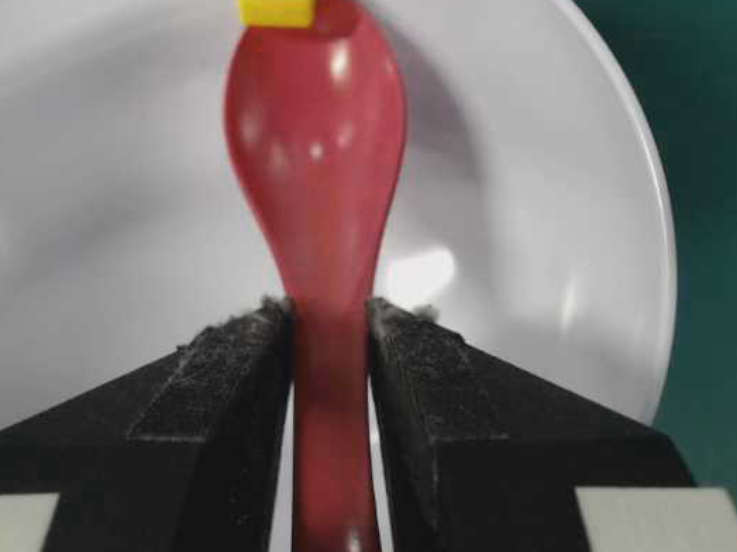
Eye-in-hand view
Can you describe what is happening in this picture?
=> A gripper with two black fingers is at the bottom of the view, with the handle of a red spoon between its fingers. A small yellow object is at the far end of the spoon, over a shiny white dish. The dish rests on a dark green surface.
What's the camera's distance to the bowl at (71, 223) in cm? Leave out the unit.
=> 21.0
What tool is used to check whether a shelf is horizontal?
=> A spirit level.
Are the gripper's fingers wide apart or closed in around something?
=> Closed in around something.
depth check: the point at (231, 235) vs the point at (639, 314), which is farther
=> point at (231, 235)
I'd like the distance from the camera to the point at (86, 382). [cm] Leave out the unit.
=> 21.2
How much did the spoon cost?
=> The photo can't tell me that.
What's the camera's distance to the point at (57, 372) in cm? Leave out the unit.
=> 20.7
